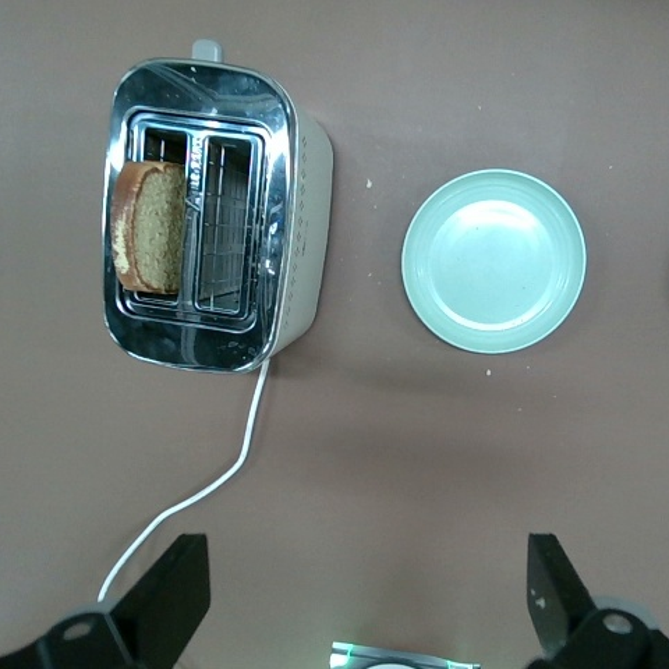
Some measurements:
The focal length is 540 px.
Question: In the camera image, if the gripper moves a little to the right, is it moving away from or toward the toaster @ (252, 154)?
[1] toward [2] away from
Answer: 2

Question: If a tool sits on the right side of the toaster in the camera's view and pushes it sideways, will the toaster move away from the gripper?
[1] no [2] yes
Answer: 2

